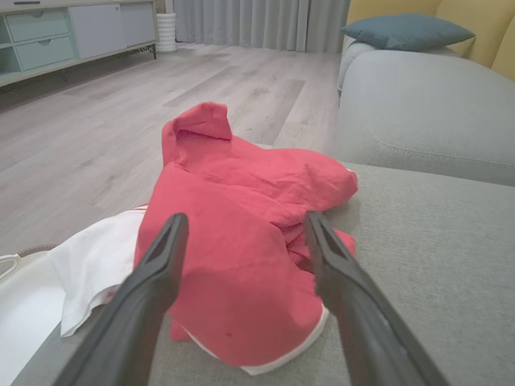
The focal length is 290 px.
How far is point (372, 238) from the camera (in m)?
0.28
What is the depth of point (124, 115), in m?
1.58
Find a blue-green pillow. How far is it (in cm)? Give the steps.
Position in the image: (411, 31)
Edges: (342, 31), (470, 31)
Span in the image = 470 - 342 = 128 px
True span ≈ 62.8 cm
Depth = focal length · true span / span in the image = 290 · 62.8 / 128 = 142.3 cm
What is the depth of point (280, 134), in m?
1.42
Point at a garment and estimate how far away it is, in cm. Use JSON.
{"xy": [245, 189], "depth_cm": 22.1}
